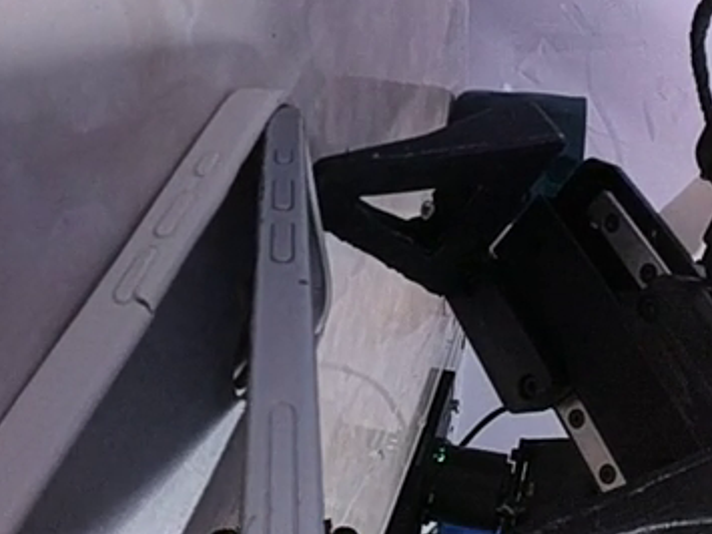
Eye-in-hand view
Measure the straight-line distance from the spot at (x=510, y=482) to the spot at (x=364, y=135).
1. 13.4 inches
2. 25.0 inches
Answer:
1. 13.4 inches
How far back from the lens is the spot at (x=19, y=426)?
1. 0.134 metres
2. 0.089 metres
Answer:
2. 0.089 metres
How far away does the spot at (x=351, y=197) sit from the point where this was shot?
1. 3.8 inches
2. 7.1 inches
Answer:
2. 7.1 inches
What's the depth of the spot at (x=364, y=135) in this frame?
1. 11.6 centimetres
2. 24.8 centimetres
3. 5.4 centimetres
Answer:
2. 24.8 centimetres
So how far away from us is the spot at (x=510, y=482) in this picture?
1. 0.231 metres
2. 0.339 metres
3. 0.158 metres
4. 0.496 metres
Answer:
4. 0.496 metres
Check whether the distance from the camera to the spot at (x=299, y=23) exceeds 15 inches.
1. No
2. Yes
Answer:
1. No
